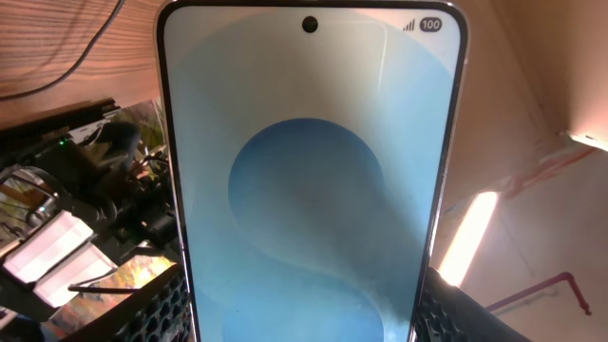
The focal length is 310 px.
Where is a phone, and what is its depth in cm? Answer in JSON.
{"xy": [309, 85], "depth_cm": 7.2}
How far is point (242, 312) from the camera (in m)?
0.095
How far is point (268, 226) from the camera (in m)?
0.085
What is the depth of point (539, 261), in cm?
235.0
